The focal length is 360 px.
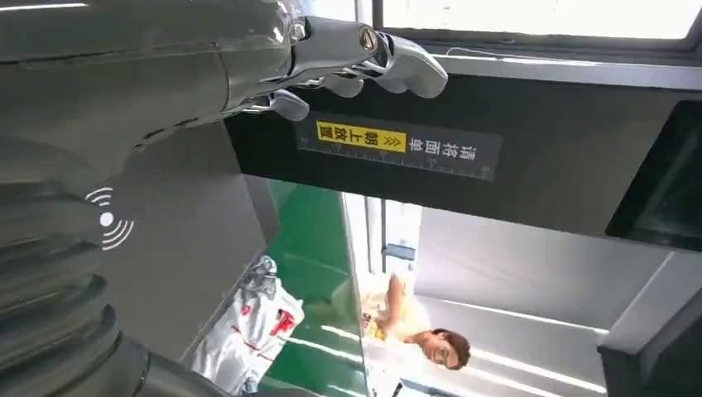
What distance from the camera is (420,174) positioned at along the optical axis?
0.341 m

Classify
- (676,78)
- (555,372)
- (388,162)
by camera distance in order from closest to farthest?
(676,78) → (388,162) → (555,372)

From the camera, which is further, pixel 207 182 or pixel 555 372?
pixel 555 372

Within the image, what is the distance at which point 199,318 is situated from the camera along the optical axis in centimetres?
40.3

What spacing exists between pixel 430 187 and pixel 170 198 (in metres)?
0.248

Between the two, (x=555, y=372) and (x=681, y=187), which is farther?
(x=555, y=372)

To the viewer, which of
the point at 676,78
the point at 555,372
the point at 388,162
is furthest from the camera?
the point at 555,372

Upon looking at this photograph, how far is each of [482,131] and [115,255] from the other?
1.047 ft

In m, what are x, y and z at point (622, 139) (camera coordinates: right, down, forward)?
(0.200, -0.046, 0.264)

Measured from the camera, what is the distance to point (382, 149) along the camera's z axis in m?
0.339

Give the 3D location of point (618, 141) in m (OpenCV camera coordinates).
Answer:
(0.199, -0.045, 0.266)

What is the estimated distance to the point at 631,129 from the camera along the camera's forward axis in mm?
258

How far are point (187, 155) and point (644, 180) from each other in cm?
40.2

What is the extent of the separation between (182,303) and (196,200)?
109mm

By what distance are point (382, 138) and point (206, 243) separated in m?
0.227

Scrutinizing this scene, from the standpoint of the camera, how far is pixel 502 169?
0.311 meters

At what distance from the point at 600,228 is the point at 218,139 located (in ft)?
1.271

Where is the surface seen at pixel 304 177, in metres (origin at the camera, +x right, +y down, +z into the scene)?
(-0.059, -0.026, 0.396)

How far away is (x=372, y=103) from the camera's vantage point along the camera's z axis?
0.313 m

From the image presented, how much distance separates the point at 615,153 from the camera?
0.273 metres

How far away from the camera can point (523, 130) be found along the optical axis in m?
0.286

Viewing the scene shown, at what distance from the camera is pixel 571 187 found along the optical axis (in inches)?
11.87

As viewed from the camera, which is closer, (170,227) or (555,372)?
(170,227)
